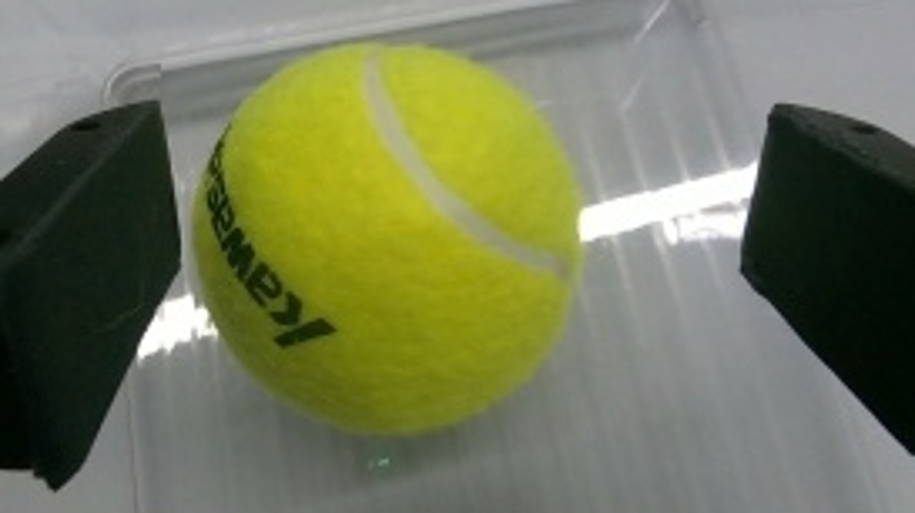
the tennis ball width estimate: 56mm
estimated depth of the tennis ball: 97mm
